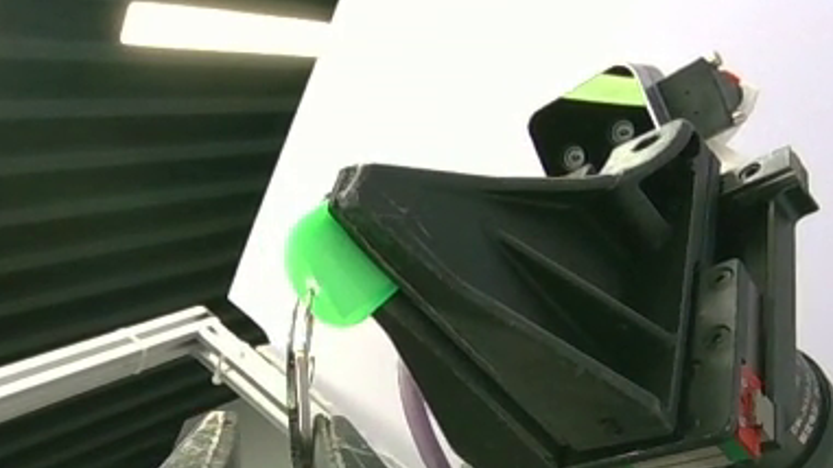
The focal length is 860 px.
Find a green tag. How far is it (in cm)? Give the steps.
Position in the image: (324, 259)
Edges: (293, 228), (369, 316)
Size in the image = sqrt((369 - 293)^2 + (316 - 228)^2) = 116 px
True size ≈ 2.2 cm
Depth = focal length * true size / size in the image = 860 * 2.2 / 116 = 16.3 cm
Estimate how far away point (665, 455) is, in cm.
17.8
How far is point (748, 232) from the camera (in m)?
0.21
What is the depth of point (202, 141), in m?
3.09
